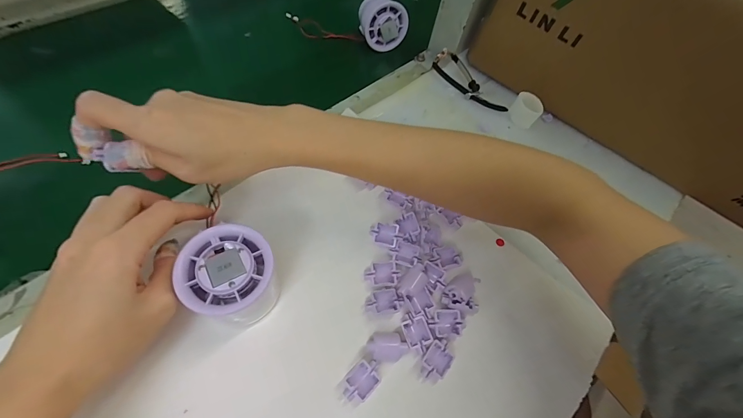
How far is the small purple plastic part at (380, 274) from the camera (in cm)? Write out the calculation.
Endpoints: (363, 274), (400, 274)
Real size ≈ 3.0 cm
Apparent size = 400 − 363 = 37 px
Focal length ≈ 330 px
Distance from the camera = focal length × real size ÷ apparent size = 330 × 3.0 ÷ 37 = 26.8 cm
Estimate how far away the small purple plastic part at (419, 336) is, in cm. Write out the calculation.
Endpoints: (407, 312), (426, 352)
Real size ≈ 3.4 cm
Apparent size = √((426 − 407)² + (352 − 312)²) = 44 px
Distance from the camera = focal length × real size ÷ apparent size = 330 × 3.4 ÷ 44 = 25.5 cm
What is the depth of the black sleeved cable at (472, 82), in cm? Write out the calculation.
Endpoints: (447, 53), (506, 112)
Real size ≈ 9.9 cm
Apparent size = √((506 − 447)² + (112 − 53)²) = 83 px
Distance from the camera = focal length × real size ÷ apparent size = 330 × 9.9 ÷ 83 = 39.4 cm
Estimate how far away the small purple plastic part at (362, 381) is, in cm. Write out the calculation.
Endpoints: (376, 363), (345, 398)
Real size ≈ 3.4 cm
Apparent size = √((376 − 345)² + (398 − 363)²) = 47 px
Distance from the camera = focal length × real size ÷ apparent size = 330 × 3.4 ÷ 47 = 23.9 cm
